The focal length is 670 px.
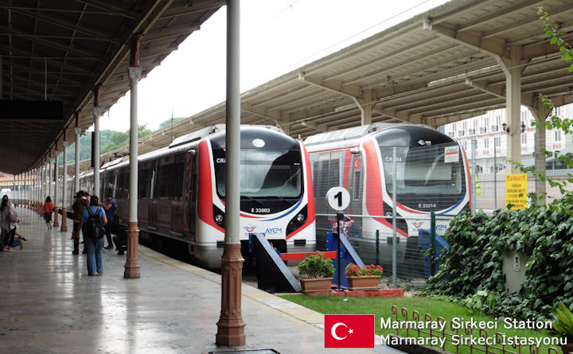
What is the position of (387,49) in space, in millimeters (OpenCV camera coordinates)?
(3490, -4380, 23109)

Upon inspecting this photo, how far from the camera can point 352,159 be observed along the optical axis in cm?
1736

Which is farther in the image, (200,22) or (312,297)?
(200,22)

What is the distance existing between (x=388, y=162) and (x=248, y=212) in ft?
12.1

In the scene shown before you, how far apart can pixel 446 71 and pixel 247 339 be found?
20620mm

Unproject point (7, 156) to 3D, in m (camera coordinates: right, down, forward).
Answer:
(-24.59, -1.82, 59.22)

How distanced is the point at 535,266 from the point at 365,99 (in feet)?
69.9

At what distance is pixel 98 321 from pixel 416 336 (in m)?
3.95

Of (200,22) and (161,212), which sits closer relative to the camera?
(200,22)

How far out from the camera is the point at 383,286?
43.9 feet

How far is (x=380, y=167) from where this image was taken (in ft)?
52.7

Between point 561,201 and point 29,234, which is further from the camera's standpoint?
point 29,234

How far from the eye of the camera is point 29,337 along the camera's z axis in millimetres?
7469

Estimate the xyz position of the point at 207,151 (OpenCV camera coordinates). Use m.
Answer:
(-1.80, -0.58, 15.28)

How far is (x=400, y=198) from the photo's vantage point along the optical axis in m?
15.8

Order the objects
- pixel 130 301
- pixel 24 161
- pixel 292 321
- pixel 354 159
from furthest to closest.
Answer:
1. pixel 24 161
2. pixel 354 159
3. pixel 130 301
4. pixel 292 321

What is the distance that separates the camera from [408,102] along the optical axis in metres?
32.7

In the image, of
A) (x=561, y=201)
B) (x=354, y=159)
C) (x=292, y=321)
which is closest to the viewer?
(x=561, y=201)

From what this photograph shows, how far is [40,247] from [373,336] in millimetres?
16163

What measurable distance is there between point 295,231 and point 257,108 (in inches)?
858

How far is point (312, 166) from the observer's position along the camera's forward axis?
795 inches

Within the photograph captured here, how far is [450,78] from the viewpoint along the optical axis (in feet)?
90.0

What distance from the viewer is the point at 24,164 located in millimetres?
71750
